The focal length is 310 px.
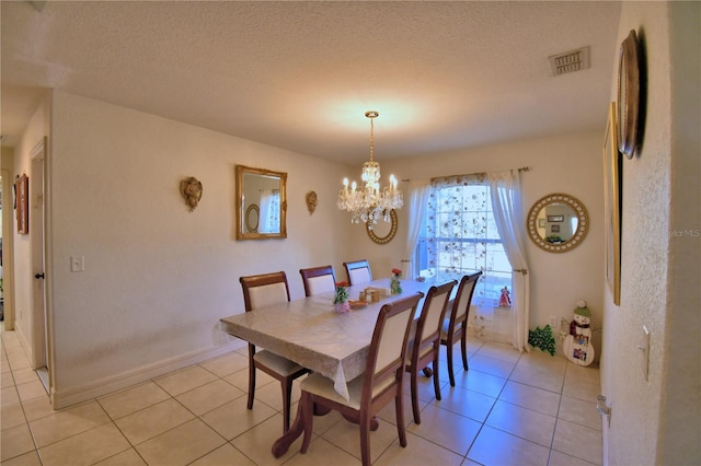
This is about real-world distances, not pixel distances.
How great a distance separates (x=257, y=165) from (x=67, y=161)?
173cm

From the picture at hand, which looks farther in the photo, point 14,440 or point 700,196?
point 14,440

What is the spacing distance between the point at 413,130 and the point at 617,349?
2457 mm

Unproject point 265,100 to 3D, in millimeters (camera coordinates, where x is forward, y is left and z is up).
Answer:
(2439, 673, 1056)

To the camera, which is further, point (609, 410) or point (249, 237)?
point (249, 237)

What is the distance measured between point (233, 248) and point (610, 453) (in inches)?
133

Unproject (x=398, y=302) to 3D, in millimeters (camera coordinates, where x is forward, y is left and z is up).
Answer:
(1696, -263, -384)

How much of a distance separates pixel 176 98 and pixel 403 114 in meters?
1.87

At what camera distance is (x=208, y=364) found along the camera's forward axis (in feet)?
10.3

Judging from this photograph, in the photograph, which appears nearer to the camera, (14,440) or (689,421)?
(689,421)

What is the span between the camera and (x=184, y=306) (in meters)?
3.06

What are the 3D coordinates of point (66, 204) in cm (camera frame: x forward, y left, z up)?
(236, 218, 22)

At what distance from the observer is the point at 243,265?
3.56 metres

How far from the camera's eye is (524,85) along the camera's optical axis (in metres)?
2.17

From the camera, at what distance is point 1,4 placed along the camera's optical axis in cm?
139

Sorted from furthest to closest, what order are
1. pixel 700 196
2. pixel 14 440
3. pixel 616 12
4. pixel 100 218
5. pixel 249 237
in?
pixel 249 237 > pixel 100 218 > pixel 14 440 > pixel 616 12 > pixel 700 196

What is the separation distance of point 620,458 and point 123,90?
11.5ft

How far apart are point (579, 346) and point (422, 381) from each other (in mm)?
1695

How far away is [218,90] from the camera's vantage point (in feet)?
7.46

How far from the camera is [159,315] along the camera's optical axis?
9.45ft

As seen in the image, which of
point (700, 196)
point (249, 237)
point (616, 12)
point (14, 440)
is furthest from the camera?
point (249, 237)

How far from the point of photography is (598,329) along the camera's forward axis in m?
3.15

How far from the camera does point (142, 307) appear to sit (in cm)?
277
